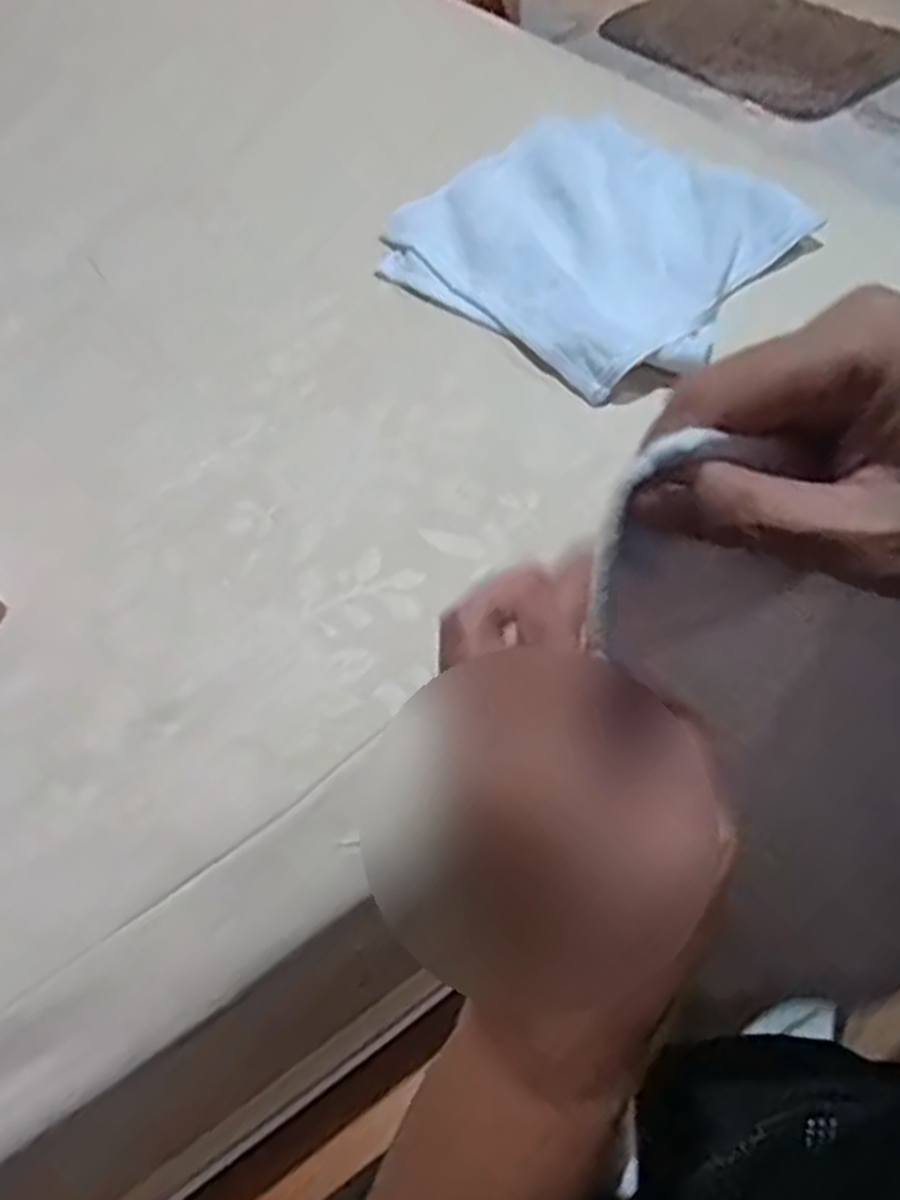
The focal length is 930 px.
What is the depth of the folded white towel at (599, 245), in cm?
63.4
